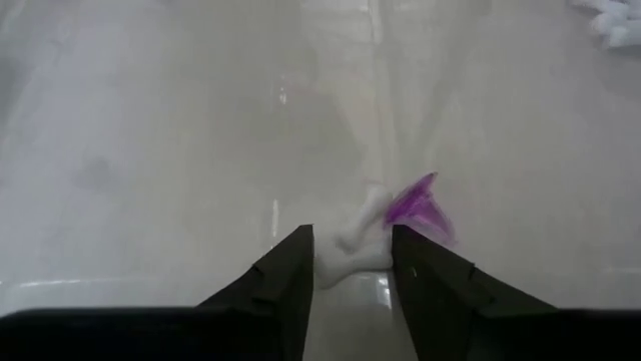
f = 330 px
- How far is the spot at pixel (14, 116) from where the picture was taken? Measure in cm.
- roughly 13.3 centimeters
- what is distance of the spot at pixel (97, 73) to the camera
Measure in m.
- roughly 0.141 meters
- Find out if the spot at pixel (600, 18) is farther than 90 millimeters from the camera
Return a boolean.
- true
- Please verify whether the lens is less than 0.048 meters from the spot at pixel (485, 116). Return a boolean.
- false
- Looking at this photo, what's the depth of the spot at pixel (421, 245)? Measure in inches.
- roughly 3.5 inches
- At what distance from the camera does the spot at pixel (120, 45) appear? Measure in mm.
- roughly 147 millimeters
